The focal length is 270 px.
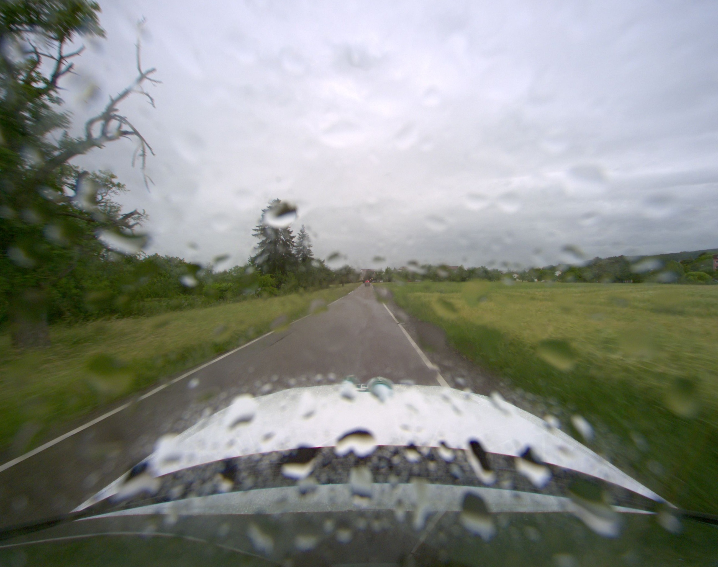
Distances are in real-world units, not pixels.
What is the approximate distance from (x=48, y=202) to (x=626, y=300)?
18.7 m

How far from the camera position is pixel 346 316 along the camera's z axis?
12582mm

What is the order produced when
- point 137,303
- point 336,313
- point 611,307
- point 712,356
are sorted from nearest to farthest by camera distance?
point 712,356
point 611,307
point 336,313
point 137,303

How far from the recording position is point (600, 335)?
368 cm

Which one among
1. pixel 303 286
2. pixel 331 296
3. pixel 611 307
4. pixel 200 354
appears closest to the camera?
pixel 200 354

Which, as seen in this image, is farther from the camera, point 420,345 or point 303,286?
point 303,286

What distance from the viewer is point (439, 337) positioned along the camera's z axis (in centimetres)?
721

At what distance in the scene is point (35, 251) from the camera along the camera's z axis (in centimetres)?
649

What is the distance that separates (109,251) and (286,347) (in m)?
6.08

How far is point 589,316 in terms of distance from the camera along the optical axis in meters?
6.97

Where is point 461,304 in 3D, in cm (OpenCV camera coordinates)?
(338, 79, 935)

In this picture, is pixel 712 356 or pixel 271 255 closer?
pixel 712 356

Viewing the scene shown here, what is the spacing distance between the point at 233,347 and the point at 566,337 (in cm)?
724

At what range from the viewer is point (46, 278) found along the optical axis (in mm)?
5875

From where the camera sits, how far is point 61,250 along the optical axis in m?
6.50

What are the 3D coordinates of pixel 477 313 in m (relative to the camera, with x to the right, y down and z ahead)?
(3.16, 0.87, 7.45)

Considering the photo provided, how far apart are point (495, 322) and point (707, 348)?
2.90 metres

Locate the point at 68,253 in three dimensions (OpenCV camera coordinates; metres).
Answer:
(-6.84, -0.65, 6.22)

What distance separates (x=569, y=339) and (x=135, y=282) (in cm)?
2022

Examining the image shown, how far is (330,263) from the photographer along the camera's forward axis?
231ft

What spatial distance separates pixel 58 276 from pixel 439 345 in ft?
29.7

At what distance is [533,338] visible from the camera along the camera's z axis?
4.24 meters

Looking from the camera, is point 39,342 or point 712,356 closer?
point 712,356
